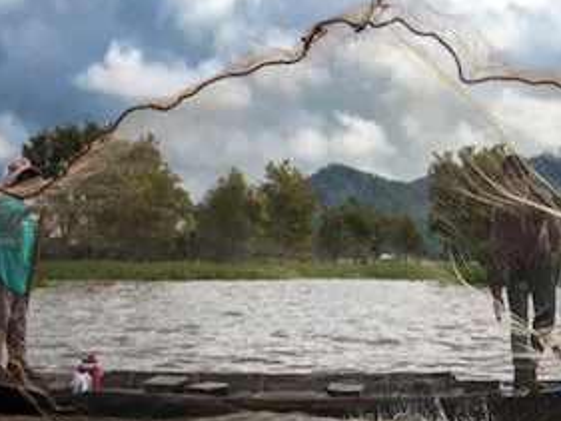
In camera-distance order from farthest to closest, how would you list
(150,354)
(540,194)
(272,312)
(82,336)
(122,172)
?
(272,312) → (82,336) → (150,354) → (122,172) → (540,194)

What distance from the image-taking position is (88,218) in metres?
9.59

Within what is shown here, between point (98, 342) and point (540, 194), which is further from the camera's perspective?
point (98, 342)

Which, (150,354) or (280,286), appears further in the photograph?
(280,286)

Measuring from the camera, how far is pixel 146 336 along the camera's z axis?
2202 cm

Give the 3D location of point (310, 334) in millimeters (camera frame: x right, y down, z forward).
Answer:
(662, 2719, 23342)

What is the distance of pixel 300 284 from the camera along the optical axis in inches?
2375

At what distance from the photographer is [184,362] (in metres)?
17.3

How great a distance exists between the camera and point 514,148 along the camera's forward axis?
7.10m

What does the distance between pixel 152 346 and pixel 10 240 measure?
960cm

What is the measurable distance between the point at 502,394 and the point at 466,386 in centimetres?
117

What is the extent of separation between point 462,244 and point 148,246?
12.5 feet

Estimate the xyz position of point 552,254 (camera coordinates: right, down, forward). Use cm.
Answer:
(218, 35, 837)

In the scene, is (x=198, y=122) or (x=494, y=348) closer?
(x=198, y=122)

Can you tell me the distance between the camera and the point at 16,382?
35.3 feet

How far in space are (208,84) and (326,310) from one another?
2572cm

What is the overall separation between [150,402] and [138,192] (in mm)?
2293

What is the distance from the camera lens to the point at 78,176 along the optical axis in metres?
8.83

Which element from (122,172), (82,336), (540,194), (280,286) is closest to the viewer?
(540,194)

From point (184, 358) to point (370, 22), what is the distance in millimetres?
11564

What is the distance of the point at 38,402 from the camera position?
35.5 ft

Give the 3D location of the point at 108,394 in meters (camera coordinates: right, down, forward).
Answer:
(-1.64, 1.77, 10.44)

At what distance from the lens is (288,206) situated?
9804 mm
